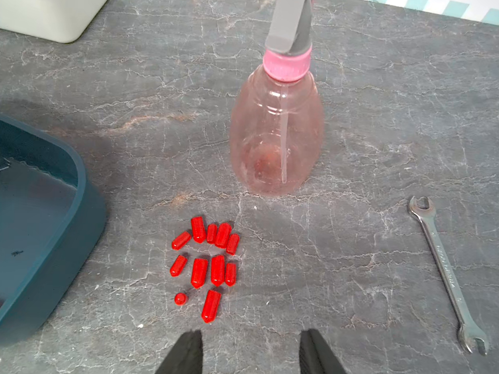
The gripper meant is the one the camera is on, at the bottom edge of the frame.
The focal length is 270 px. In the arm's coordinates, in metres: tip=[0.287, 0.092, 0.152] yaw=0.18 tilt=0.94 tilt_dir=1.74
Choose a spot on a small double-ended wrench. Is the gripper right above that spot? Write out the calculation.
Small double-ended wrench: at (447, 274)
Where the gripper would land: (247, 349)
Offset right in the image ~ 0.185 m
Offset up in the image ~ 0.060 m
Image right, in the arm's axes = (cos(yaw), sin(yaw)) = (cos(0.18), sin(0.18)) = (0.984, 0.179)
Image up, in the arm's axes = (-sin(yaw), cos(yaw)) = (-0.179, 0.984)
Move = offset right * image right + offset up * image up = 0.185 * (0.984, 0.179) + 0.060 * (-0.179, 0.984) = (0.171, 0.092) m
Goal = tip + move = (0.287, 0.092) + (0.171, 0.092) = (0.458, 0.184) m
Distance to move = sqrt(0.171**2 + 0.092**2) = 0.194 m
Lined up (within 0.02 m)? 0.194 >= 0.02, so no
